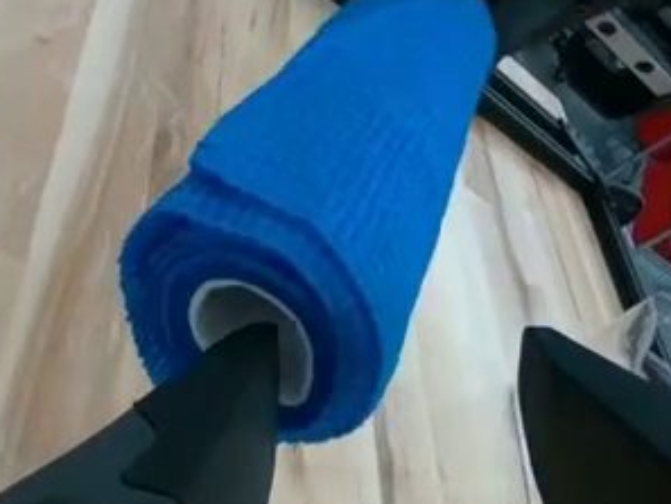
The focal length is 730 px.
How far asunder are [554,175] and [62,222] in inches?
22.02

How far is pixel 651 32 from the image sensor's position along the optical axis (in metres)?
0.228

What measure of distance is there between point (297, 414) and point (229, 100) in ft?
1.054

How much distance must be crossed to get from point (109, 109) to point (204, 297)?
0.842 ft

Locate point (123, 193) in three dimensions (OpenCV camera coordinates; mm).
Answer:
(-92, -26, 317)

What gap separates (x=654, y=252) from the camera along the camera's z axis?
3103 millimetres

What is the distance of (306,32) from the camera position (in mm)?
511

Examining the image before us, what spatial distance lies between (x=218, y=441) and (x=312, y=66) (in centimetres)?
7.6

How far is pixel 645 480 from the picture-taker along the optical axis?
0.236 ft

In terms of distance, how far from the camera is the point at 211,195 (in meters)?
0.102

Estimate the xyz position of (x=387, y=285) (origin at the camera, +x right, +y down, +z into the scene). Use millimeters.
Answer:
(7, 5, 103)

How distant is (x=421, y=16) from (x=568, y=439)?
0.315 feet

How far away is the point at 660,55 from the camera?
0.229 meters

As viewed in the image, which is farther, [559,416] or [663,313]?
[663,313]

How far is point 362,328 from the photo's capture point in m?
0.099

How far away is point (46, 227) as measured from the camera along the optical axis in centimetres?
28.0

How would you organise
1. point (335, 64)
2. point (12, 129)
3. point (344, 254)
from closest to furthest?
point (344, 254) < point (335, 64) < point (12, 129)

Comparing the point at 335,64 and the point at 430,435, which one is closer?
the point at 335,64

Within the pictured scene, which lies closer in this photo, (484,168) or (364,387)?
(364,387)

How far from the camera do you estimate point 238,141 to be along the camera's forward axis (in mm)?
108

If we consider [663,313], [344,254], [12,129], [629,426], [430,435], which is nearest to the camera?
[629,426]

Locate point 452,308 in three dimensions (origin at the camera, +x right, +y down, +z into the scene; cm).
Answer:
(7.4, 3.5, 46.5)

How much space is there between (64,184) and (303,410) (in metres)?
0.221
